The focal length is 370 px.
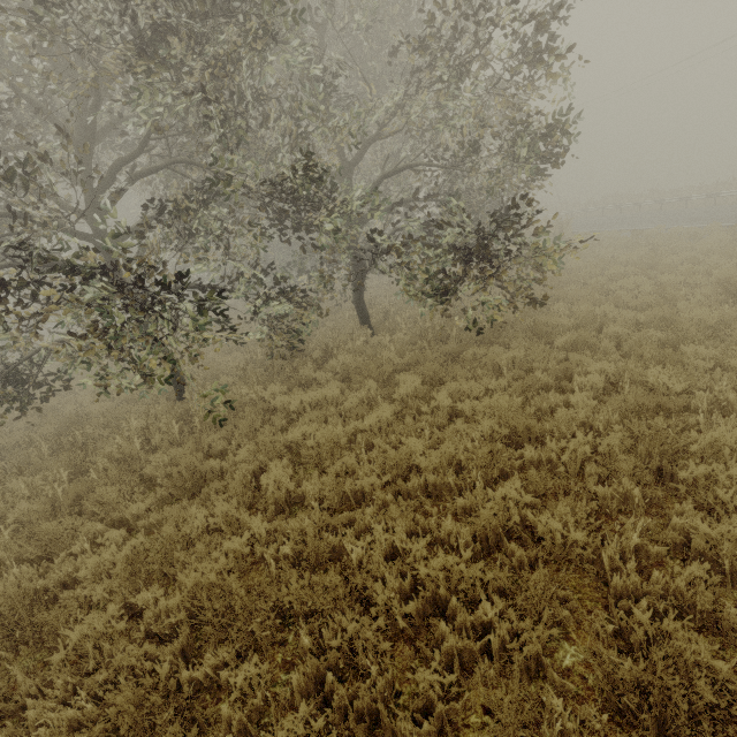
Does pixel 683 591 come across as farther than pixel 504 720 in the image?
Yes

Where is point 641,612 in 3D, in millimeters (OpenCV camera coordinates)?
(2309, 2056, 3111)

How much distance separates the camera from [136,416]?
9.26 meters

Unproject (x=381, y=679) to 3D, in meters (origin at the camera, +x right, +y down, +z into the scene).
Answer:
(0.11, 2.53, 2.99)

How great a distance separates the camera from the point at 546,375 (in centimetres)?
719

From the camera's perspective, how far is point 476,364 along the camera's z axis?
329 inches

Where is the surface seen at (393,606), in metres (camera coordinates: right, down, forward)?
(0.25, 2.42, 3.75)

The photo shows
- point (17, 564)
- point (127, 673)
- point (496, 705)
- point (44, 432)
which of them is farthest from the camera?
point (44, 432)

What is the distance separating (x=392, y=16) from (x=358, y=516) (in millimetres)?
15235

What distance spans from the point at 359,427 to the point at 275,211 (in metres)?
5.11

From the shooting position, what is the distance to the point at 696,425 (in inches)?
206

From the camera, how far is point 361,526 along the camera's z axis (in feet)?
15.4

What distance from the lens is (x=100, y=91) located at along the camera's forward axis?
7441mm

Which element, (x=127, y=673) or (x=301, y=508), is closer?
(x=127, y=673)

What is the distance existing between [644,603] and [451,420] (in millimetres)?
4115

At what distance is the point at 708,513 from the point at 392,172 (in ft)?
32.1

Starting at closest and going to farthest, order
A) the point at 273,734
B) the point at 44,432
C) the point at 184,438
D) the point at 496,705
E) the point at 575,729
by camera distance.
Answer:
the point at 575,729
the point at 496,705
the point at 273,734
the point at 184,438
the point at 44,432

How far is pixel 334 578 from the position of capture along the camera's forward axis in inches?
139

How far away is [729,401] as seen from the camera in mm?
5457

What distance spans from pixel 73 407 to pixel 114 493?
25.0ft

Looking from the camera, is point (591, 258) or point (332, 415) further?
point (591, 258)

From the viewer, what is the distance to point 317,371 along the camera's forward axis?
30.7ft

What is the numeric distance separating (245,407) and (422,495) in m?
4.52
